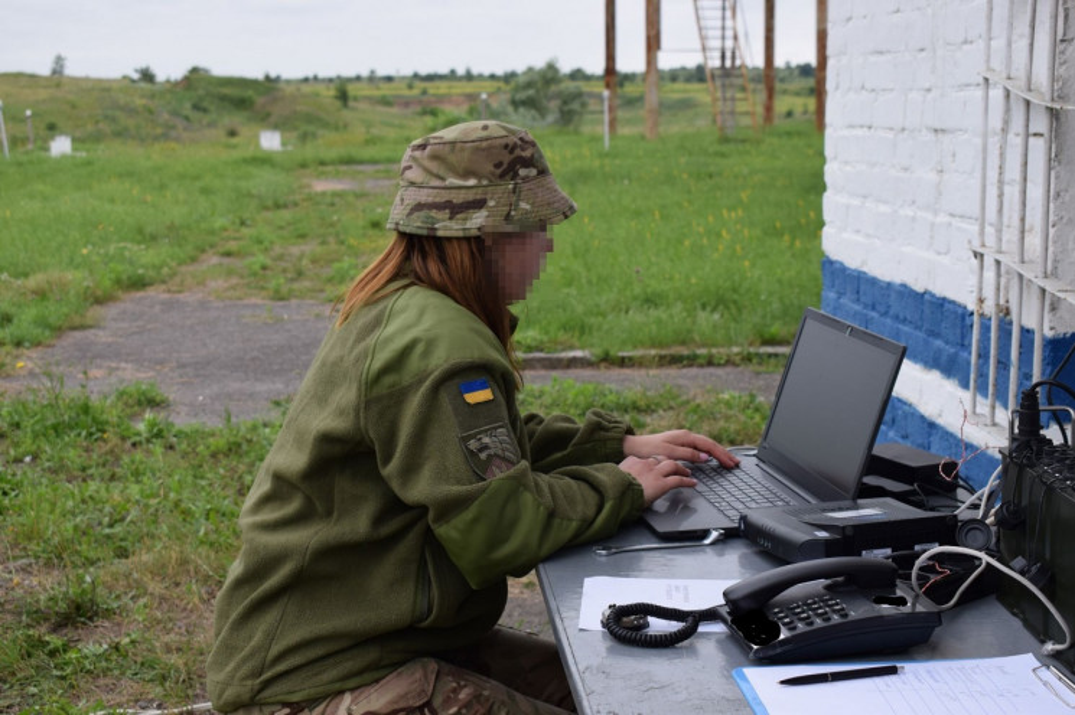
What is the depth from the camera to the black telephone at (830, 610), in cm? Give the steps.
Opposite edges: (722, 618), (929, 600)
True size across the view ≈ 34.1 cm
Size in the image = √((929 - 722)² + (618 - 600)²) = 208 px
Focal length ≈ 1170 px
Distance from the camera = focal length × true size / size in the image = 1170 × 34.1 / 208 = 191.8 cm
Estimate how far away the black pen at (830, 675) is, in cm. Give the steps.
Opposite edges: (779, 682), (898, 669)
True size across the view ≈ 18.4 cm
Size in the image = √((898 - 779)² + (682 - 669)²) = 120 px
Distance from the camera = focal length × true size / size in the image = 1170 × 18.4 / 120 = 179.4 cm
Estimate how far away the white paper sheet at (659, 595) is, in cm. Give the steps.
Opposite edges: (580, 599), (724, 602)
True size across the view ≈ 26.4 cm
Size in the image = √((724 - 580)² + (602 - 599)²) = 144 px
Distance from the camera = focal length × true size / size in the image = 1170 × 26.4 / 144 = 214.5 cm
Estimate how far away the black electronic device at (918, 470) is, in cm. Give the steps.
Opposite edges: (870, 456), (958, 478)
True size across the view ≈ 20.9 cm
Size in the image = √((958 - 870)² + (478 - 456)²) = 91 px
Distance from the camera = focal length × true size / size in the image = 1170 × 20.9 / 91 = 268.7 cm
